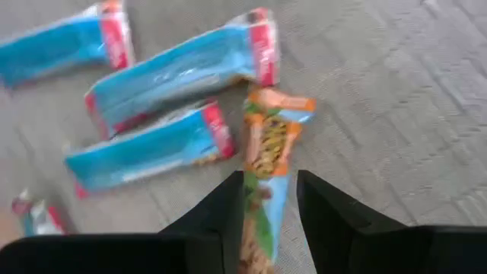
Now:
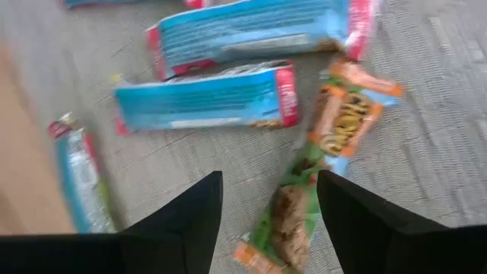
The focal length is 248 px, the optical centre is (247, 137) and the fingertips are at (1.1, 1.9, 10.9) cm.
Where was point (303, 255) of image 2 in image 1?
out of view
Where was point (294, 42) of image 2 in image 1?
[209, 82]
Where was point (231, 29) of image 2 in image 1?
[155, 82]
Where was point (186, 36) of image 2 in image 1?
[118, 96]
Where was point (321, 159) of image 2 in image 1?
[257, 184]
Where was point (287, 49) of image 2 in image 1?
[207, 89]
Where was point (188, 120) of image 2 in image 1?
[137, 172]
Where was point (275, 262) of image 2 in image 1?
out of view
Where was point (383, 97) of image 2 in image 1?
[298, 114]
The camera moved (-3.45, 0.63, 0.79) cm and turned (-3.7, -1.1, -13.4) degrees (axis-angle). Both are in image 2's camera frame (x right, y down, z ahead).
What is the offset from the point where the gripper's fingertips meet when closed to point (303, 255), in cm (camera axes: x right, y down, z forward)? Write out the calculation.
Same point in image 1: out of view, so can't triangulate
Depth ≈ 13.6 cm
Right of the camera = (x - centre x) × depth / focal length = (303 - 247) × 13.6 / 248 = 3.1 cm
Down from the camera = (y - centre y) × depth / focal length = (255 - 137) × 13.6 / 248 = 6.5 cm
From the fingertips = (right, down, depth) - fingertips = (3.1, 6.5, 13.6) - (1.1, 1.9, 10.9) = (2.0, 4.6, 2.7) cm
Is that point where the fingertips would close? no
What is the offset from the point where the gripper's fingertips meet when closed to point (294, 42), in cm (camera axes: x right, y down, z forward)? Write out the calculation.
Same point in image 1: (209, 82)
Lens distortion: small
Without the rotation = (209, 82) rotated by (3.7, 1.1, 13.4) degrees = (229, 58)
Disparity in x = 229 - 294 = -65 px
Pixels from centre = 229 - 247 = -18 px
Depth = (focal length × move right - pixels from centre × move ahead) / disparity = (248 × (-3.45) - (-18) × 0.79) / (-65) = (-855.6 - (-14.22)) / (-65) = -841.38 / (-65) = 12.9 cm
Right of the camera = (x - centre x) × depth / focal length = (294 - 247) × 12.9 / 248 = 2.4 cm
Down from the camera = (y - centre y) × depth / focal length = (42 - 137) × 12.9 / 248 = -4.9 cm
From the fingertips = (right, down, depth) - fingertips = (2.4, -4.9, 12.9) - (1.1, 1.9, 10.9) = (1.3, -6.8, 2.0) cm
Is that point where the fingertips would close? no
